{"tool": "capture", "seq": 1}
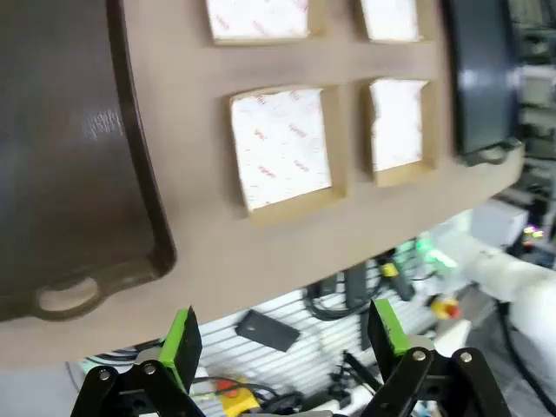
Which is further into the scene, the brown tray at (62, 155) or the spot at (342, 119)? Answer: The spot at (342, 119)
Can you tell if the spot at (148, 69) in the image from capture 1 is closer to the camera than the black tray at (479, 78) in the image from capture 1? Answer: Yes
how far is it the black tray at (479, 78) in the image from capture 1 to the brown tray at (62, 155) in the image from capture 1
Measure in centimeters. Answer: ~66.2 cm
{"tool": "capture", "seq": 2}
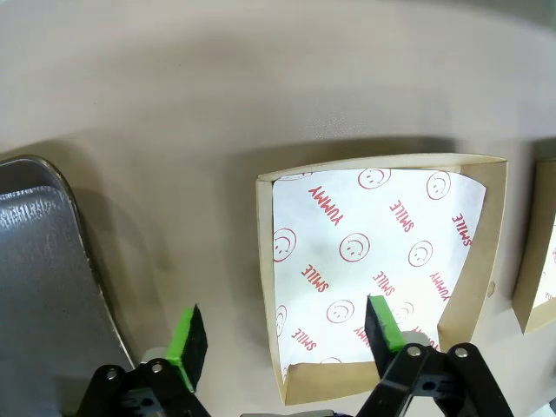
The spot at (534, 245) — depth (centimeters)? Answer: ~17.5 cm
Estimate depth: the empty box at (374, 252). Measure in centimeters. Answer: ~17.3 cm
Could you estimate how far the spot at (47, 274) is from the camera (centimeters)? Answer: ~15.8 cm
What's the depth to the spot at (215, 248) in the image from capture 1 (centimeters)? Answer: ~36.7 cm
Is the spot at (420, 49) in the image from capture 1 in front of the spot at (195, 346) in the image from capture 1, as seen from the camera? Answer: No
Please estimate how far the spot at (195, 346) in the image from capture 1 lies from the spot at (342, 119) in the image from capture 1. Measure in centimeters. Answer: ~33.4 cm
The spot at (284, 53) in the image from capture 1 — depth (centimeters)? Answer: ~32.6 cm
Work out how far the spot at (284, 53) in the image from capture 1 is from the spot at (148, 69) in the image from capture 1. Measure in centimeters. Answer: ~15.1 cm
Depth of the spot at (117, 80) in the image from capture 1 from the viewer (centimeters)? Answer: ~26.1 cm
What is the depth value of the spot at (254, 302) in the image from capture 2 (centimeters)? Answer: ~17.7 cm
